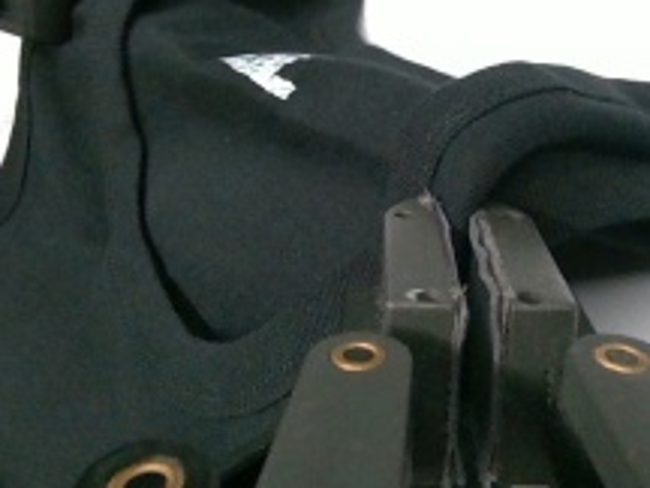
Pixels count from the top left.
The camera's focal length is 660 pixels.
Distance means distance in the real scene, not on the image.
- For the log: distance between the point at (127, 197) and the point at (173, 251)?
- Estimated: 2.6 centimetres.
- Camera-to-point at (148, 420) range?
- It's roughly 17.9 centimetres from the lens.
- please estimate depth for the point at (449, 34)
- 20.1 centimetres from the camera.
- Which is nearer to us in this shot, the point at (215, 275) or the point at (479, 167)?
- I'd say the point at (479, 167).
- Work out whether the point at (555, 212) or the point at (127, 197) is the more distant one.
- The point at (127, 197) is further away.
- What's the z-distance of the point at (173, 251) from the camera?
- About 19.0 centimetres from the camera.
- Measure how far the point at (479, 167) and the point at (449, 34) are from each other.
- Estimated: 11.5 centimetres.
